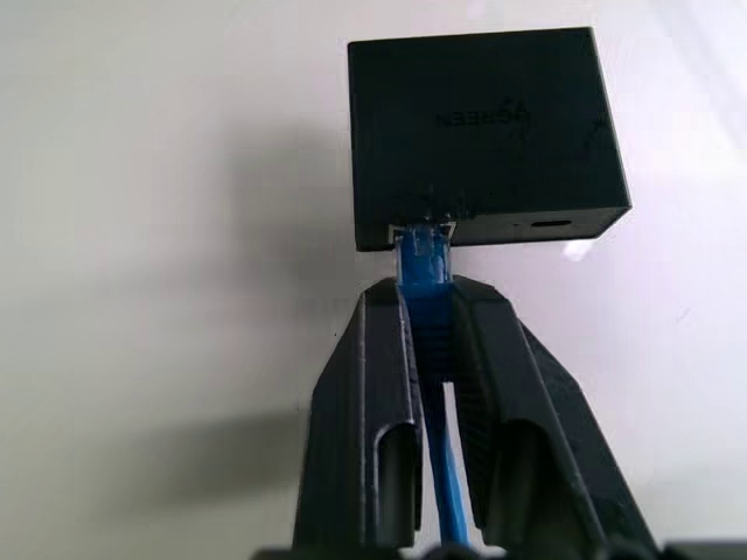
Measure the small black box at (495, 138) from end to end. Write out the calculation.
True size: about 5.4 cm
Edges: (353, 147), (612, 131)
Apparent size = sqrt((612 - 353)^2 + (147 - 131)^2) = 259 px
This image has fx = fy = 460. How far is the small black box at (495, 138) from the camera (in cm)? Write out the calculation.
Distance from the camera = focal length * true size / apparent size = 460 * 5.4 / 259 = 9.6 cm
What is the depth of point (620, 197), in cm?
9.1
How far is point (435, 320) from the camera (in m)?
0.089
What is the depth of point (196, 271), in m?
0.123
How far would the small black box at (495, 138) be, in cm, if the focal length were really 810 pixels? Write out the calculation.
Distance from the camera = focal length * true size / apparent size = 810 * 5.4 / 259 = 16.9 cm
